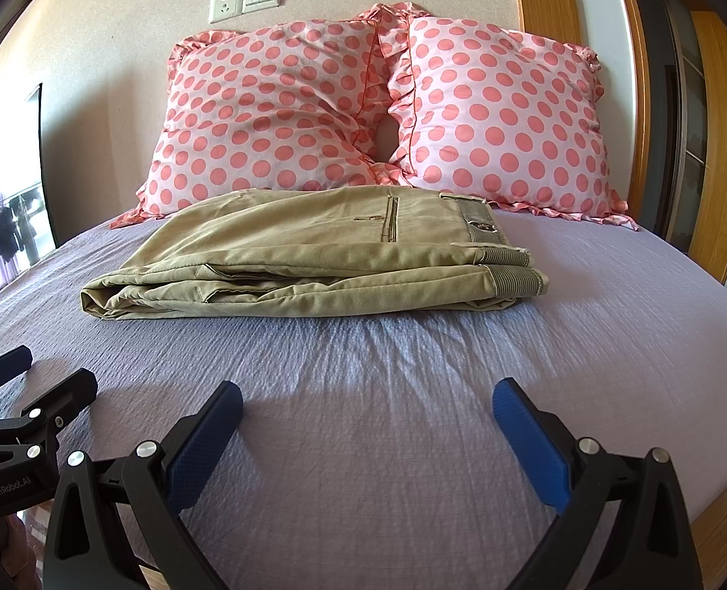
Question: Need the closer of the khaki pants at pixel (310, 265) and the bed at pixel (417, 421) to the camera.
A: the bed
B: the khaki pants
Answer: A

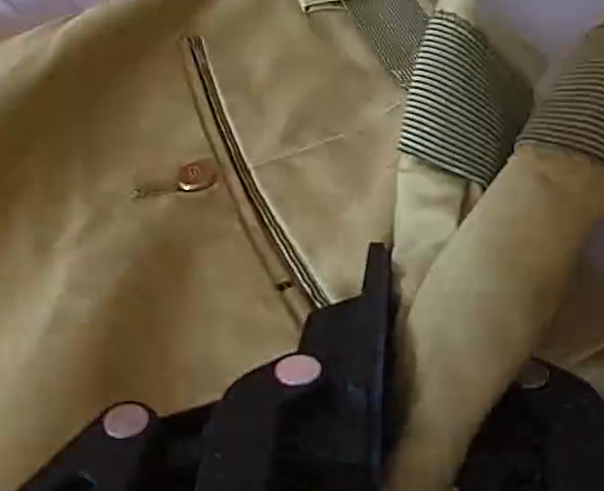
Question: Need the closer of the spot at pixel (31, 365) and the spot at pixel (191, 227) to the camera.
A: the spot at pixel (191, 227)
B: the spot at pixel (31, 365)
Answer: B

